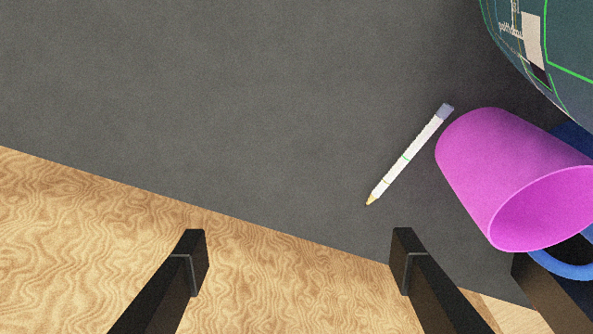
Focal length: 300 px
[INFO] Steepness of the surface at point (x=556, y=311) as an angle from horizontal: 90°
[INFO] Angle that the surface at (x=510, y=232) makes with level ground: 89°
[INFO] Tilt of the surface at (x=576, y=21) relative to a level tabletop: 87°
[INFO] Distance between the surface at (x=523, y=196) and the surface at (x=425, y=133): 0.09 metres
